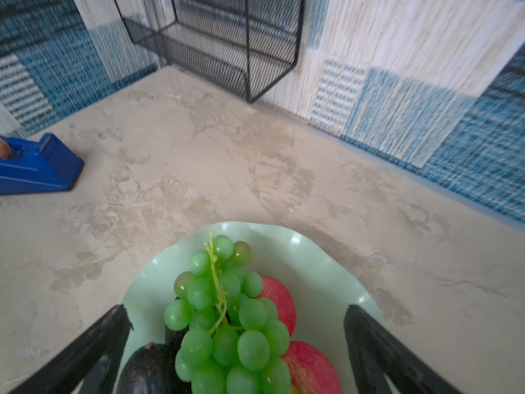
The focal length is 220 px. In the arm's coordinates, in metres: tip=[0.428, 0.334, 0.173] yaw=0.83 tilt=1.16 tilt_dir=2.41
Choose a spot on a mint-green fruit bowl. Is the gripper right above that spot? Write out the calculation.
Mint-green fruit bowl: pixel (289, 257)
Spot straight below the gripper: (237, 339)
Gap right in the image ≈ 0.052 m
Gap up in the image ≈ 0.073 m
Image right, in the arm's axes = (cos(yaw), sin(yaw)) = (cos(0.83), sin(0.83)) = (0.675, 0.738)
Image up, in the arm's axes = (-sin(yaw), cos(yaw)) = (-0.738, 0.675)
Move = gap right · image right + gap up · image up = 0.052 · (0.675, 0.738) + 0.073 · (-0.738, 0.675) = (-0.019, 0.088) m
Goal = tip + move = (0.428, 0.334) + (-0.019, 0.088) = (0.409, 0.422) m
Length of the move = √((-0.019)² + 0.088²) = 0.090 m
Lined up (within 0.02 m)? 0.090 ≥ 0.02, so no
